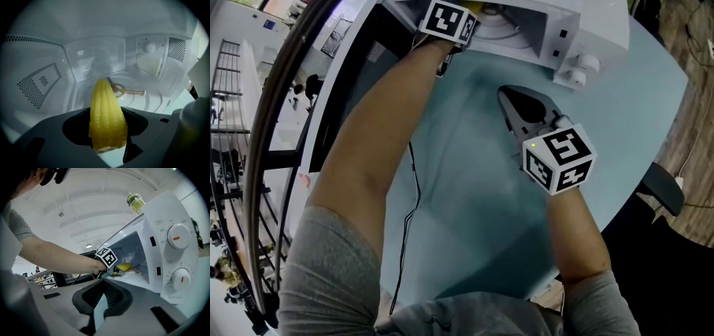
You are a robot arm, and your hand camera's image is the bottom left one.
The distance from the camera to the spot at pixel <91, 221> is 3.04 m.
Measured in 3D, the distance from the spot at pixel <91, 221> to the spot at pixel <117, 270> is 3.76 m.
The estimated depth of the spot at pixel <77, 233> from the camera is 3.64 m.
The spot at pixel <72, 211> lies at roughly 1.82 m from the camera.
In camera coordinates, the spot at pixel <86, 215> has a depth of 2.41 m.
The spot at pixel <70, 227> has a depth from the camera of 2.77 m.
Between the spot at pixel <117, 270> and the spot at pixel <91, 222>, the one more in the foreground is the spot at pixel <117, 270>.
